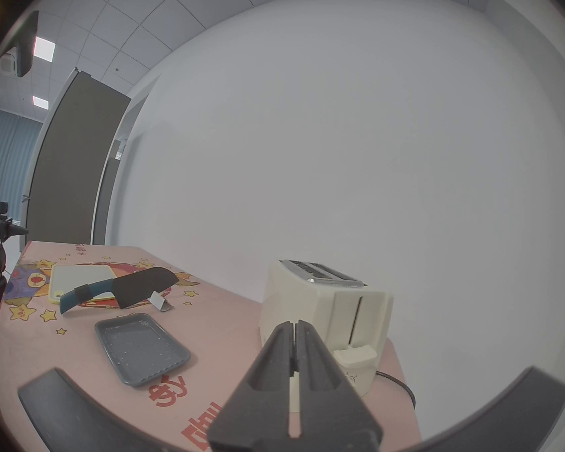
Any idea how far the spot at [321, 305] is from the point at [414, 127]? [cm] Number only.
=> 51.3
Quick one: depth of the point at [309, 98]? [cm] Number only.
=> 49.0
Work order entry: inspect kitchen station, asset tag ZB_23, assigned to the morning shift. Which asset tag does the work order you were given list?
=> ZB_23
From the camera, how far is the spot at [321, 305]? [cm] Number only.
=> 14.9
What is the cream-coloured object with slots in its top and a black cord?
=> It is a toaster.
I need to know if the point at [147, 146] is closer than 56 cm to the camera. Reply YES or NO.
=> NO
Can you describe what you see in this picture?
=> A table with a pink, star-patterned cover holds a cream-coloured appliance, a shallow grey tray, a dark-bladed knife-like object and a pale board, with a plain white wall behind and a grey door to the left.
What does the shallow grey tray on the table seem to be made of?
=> Plastic or coated metal
